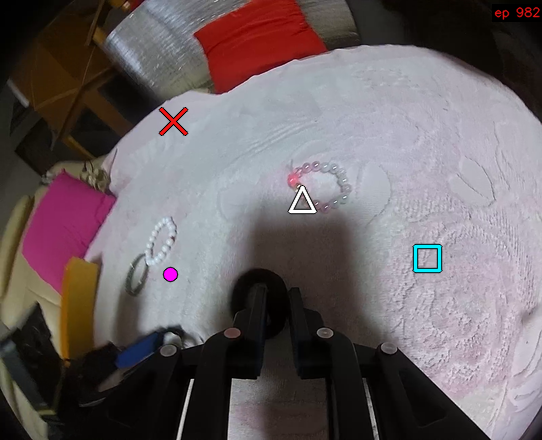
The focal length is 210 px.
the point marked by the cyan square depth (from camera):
0.104 m
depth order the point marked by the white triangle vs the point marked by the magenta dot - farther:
The point marked by the magenta dot
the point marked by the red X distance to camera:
0.429 m
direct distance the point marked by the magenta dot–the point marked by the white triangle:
0.153 m
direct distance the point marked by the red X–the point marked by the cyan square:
0.575 m
